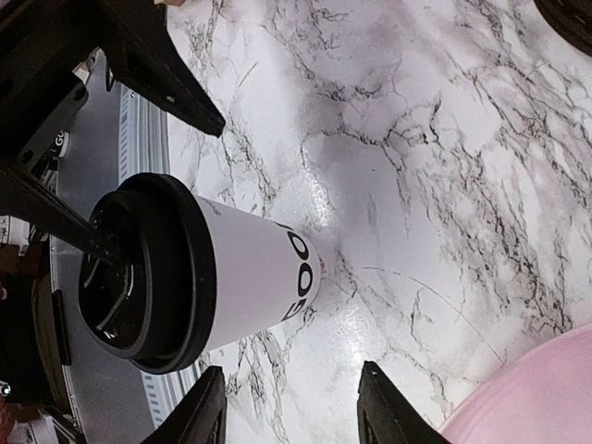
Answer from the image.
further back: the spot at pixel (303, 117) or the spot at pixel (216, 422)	The spot at pixel (303, 117).
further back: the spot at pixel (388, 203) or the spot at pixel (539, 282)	The spot at pixel (388, 203).
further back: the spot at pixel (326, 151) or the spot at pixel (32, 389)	The spot at pixel (32, 389).
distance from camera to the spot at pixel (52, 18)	7.5 centimeters.
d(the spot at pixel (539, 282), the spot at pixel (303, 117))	18.5 centimeters.
